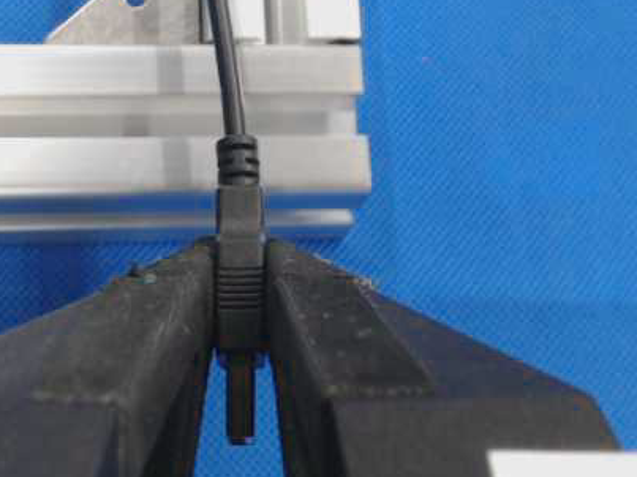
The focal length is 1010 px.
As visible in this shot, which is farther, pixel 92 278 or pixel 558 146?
pixel 558 146

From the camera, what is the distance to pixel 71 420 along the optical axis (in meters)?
0.071

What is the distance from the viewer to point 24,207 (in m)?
0.169

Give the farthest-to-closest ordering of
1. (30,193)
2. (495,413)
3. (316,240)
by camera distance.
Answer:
(316,240)
(30,193)
(495,413)

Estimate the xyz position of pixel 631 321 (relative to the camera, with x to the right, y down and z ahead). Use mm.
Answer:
(61, 16, 201)

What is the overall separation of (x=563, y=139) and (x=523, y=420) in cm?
14.6

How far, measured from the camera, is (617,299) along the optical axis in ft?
0.664

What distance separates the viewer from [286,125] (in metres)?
0.179

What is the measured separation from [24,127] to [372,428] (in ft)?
0.391

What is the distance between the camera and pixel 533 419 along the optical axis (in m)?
0.073

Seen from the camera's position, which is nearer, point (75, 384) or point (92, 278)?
point (75, 384)

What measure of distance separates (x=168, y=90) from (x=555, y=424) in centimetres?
11.9

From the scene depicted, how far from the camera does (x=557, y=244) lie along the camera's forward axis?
0.204m

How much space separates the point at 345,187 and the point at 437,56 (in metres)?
0.051

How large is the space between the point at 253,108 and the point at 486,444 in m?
0.116

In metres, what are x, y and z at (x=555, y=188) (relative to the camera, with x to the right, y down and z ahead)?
(0.048, -0.010, 0.207)

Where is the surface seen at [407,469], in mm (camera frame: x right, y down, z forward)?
(6, 16, 68)

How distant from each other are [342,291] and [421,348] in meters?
0.026

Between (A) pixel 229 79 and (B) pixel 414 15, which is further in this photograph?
(B) pixel 414 15

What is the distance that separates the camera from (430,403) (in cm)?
7.5

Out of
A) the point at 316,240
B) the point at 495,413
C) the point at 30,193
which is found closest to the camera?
the point at 495,413

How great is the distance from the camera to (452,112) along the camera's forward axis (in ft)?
0.685

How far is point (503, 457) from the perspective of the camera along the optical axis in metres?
0.070
